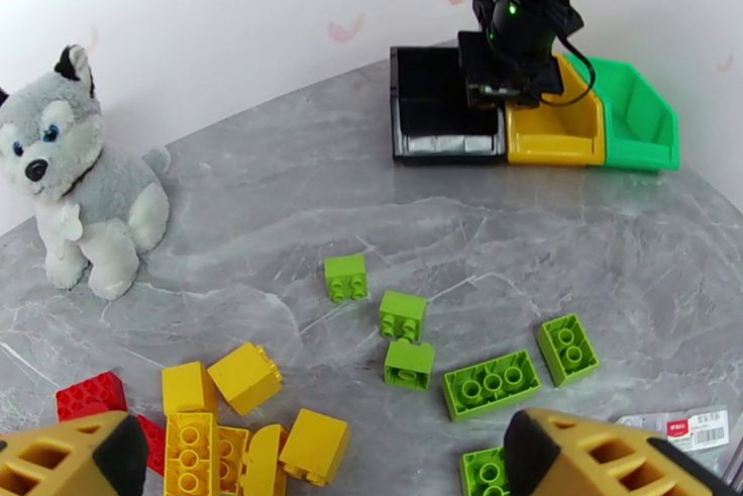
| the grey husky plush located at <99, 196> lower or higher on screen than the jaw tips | Higher. |
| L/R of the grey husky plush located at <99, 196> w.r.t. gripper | Left. |
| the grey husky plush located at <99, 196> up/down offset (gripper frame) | Down by 4.5 centimeters. |
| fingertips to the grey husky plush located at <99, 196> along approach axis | 25.9 centimeters. |
